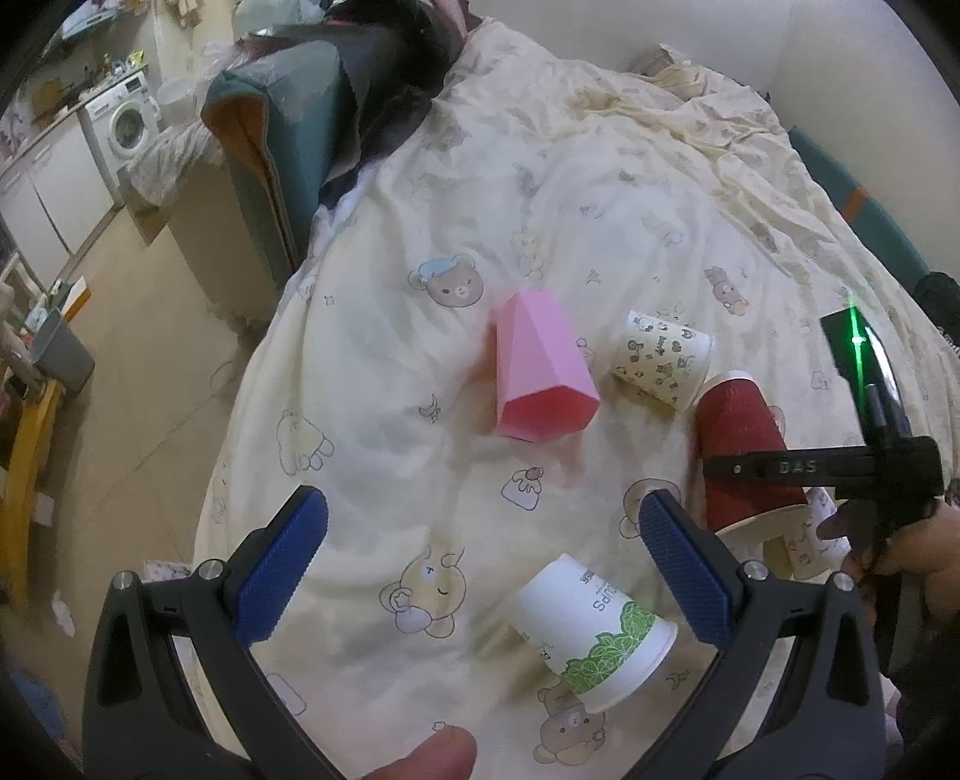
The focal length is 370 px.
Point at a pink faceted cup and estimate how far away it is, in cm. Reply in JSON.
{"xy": [540, 372], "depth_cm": 21.4}
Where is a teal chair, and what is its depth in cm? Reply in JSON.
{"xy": [282, 132], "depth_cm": 22.8}
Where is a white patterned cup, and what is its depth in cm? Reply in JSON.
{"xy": [663, 366], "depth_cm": 24.6}
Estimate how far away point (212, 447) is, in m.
0.69
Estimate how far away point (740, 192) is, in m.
0.54
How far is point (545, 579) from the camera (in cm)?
17.1
